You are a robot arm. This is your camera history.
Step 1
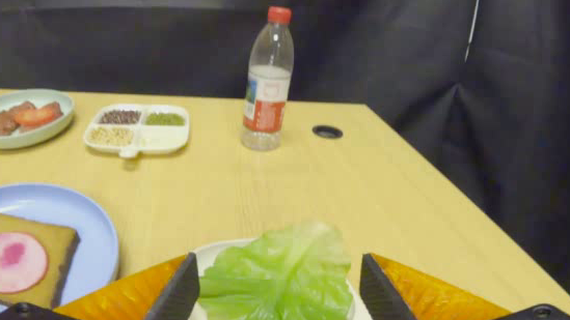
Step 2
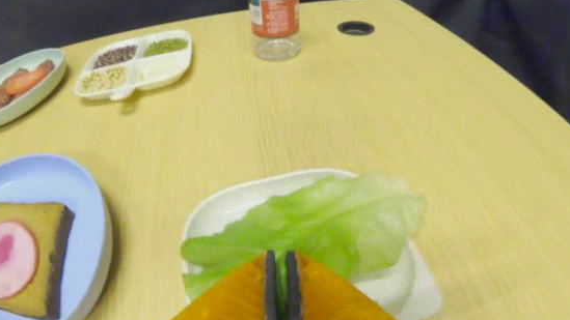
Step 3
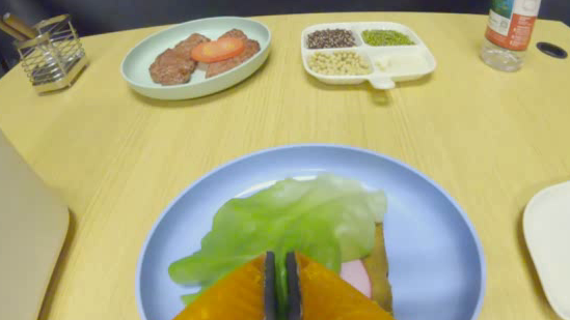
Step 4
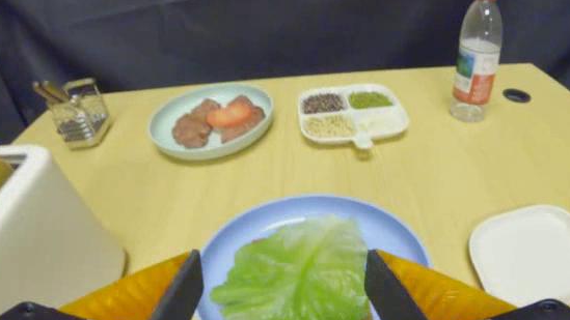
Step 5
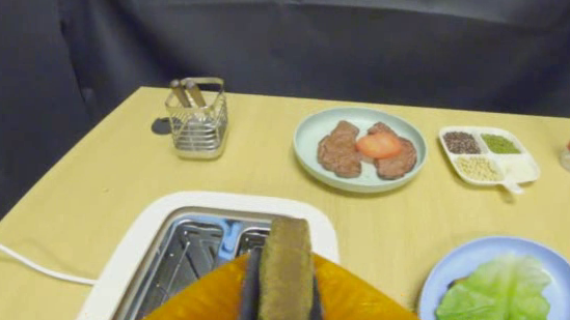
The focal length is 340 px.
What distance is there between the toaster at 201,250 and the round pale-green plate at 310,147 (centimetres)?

About 33 centimeters

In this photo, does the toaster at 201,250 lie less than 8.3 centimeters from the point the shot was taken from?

No

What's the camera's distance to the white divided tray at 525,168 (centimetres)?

About 44 centimeters

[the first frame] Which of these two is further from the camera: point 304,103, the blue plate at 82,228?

Point 304,103

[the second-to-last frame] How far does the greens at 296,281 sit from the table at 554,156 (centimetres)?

About 40 centimeters

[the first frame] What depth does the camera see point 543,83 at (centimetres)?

About 60 centimeters

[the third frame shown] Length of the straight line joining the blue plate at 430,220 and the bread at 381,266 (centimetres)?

About 5 centimeters

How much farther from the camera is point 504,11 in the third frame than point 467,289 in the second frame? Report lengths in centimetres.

13 centimeters

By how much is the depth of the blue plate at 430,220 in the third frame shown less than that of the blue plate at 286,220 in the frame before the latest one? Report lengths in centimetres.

14 centimeters

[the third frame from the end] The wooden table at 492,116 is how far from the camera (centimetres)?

About 30 centimeters

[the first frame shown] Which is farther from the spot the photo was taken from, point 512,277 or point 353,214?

Point 353,214

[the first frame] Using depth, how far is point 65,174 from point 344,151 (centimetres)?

About 42 centimeters

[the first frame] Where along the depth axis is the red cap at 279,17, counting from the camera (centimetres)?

About 41 centimeters

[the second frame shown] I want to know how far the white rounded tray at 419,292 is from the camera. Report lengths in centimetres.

About 17 centimeters

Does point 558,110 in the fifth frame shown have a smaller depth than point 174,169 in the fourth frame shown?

No

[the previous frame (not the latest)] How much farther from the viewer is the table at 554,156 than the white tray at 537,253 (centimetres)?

About 12 centimeters

